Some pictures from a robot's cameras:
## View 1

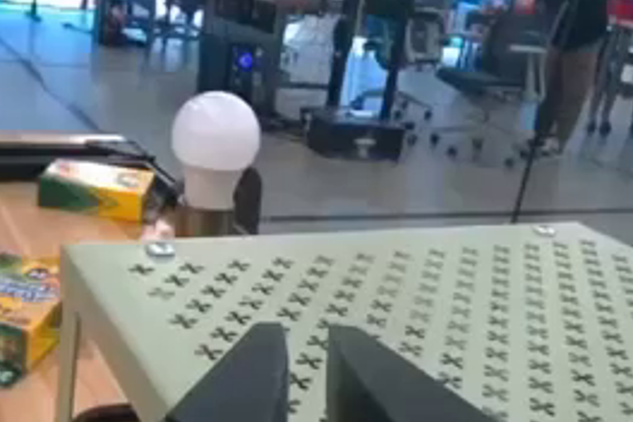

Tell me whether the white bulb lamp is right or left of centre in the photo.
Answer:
Left
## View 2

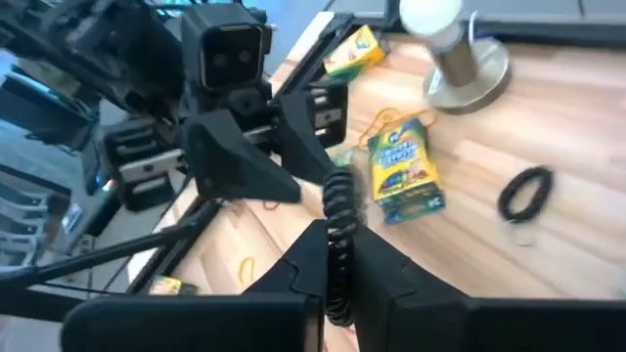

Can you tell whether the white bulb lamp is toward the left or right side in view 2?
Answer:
Right
